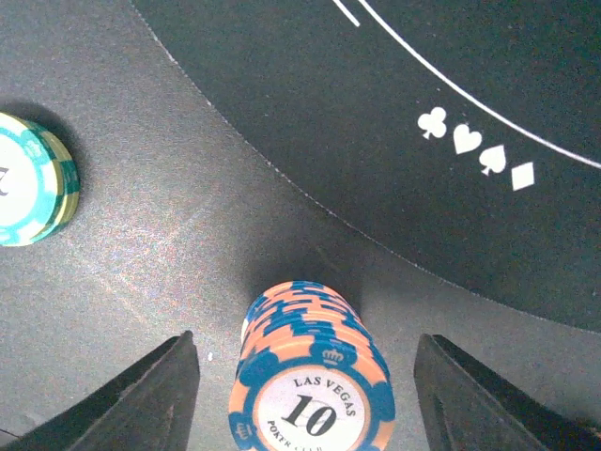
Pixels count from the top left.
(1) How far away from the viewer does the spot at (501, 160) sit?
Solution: Roughly 0.111 m.
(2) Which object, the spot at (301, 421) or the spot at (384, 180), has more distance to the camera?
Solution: The spot at (384, 180).
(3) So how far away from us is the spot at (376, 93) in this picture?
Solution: Roughly 0.108 m.
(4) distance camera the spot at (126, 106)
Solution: Roughly 0.112 m.
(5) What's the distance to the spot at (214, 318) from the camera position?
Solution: Roughly 0.126 m.
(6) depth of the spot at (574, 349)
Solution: Roughly 0.126 m.
